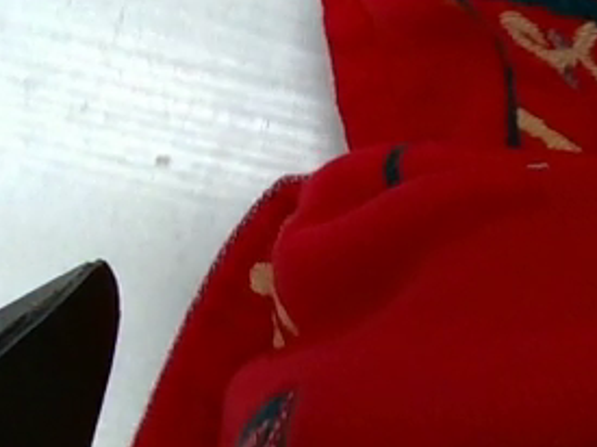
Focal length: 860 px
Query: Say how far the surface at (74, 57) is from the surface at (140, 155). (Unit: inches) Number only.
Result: 1.3
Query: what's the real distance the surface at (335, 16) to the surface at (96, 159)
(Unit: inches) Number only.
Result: 3.2
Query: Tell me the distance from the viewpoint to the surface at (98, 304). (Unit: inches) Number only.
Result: 5.7
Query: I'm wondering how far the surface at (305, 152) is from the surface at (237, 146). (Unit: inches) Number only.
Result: 0.8
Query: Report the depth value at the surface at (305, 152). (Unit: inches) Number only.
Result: 9.6
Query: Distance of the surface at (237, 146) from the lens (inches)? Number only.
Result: 9.7
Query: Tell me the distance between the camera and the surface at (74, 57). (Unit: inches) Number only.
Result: 9.7
